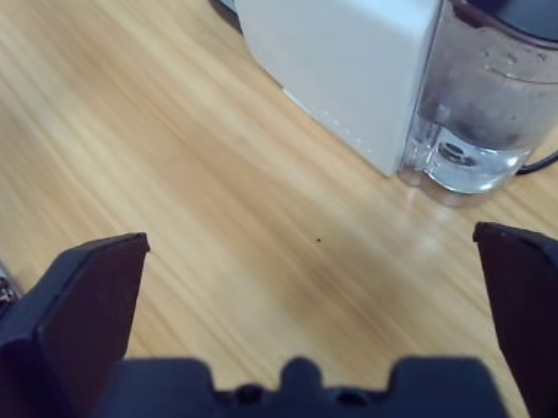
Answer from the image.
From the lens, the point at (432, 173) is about 30.2cm away.
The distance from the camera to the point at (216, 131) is 37.9cm.
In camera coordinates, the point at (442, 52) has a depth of 21.1cm.
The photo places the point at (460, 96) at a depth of 22.5cm.
